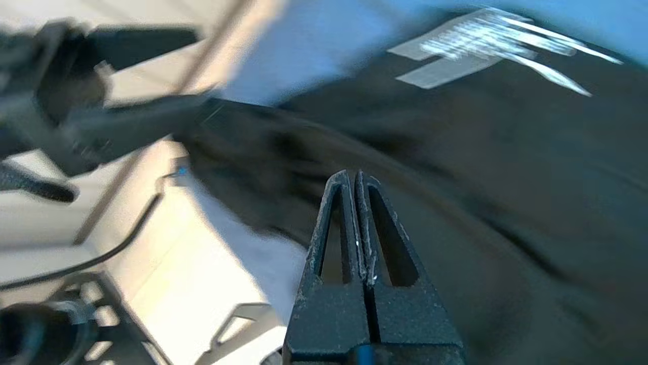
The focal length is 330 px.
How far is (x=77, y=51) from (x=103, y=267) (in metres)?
1.401

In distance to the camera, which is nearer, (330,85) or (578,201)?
(578,201)

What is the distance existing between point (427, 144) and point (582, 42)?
0.134 metres

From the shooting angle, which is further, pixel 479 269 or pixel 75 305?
pixel 75 305

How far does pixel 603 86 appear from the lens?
0.745 feet

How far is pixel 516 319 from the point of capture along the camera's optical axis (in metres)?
0.221

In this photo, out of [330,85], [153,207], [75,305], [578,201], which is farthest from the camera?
[153,207]

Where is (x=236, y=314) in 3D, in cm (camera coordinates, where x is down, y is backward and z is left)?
(32.5, -81.0, 21.6)

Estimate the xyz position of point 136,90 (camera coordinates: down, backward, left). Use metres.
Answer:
(-0.322, -1.125, 0.647)

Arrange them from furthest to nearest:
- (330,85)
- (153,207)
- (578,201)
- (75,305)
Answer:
(153,207), (75,305), (330,85), (578,201)

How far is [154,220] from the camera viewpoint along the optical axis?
1299 mm

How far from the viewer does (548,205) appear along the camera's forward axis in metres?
0.230

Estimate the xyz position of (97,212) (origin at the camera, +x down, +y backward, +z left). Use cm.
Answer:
(12.1, -136.9, 95.2)

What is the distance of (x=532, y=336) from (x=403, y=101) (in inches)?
8.05

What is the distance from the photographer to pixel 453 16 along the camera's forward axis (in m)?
0.284

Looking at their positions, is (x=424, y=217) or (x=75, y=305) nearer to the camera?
(x=424, y=217)

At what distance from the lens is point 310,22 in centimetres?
34.8

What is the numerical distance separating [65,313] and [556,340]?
1.824ft

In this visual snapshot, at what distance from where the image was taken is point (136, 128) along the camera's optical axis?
0.193 metres

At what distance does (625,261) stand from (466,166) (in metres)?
0.116

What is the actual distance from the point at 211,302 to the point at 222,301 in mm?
50

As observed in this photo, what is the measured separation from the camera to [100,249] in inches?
54.39

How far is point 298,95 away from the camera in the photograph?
34.5 cm
